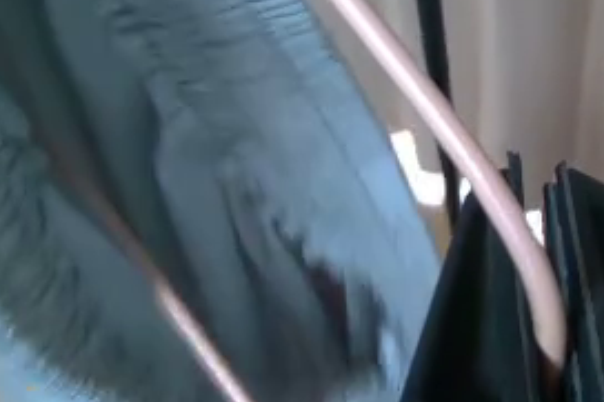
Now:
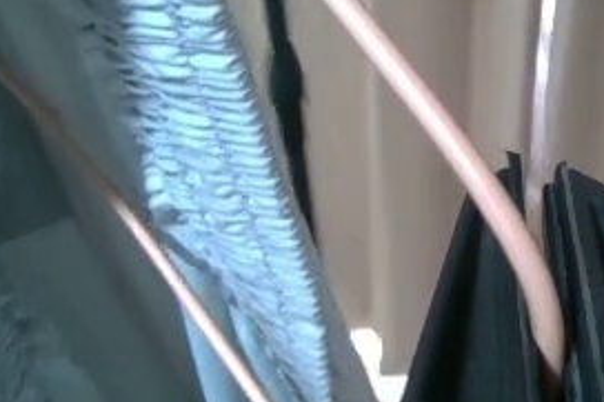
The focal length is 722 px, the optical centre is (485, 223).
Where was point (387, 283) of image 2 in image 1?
[491, 99]
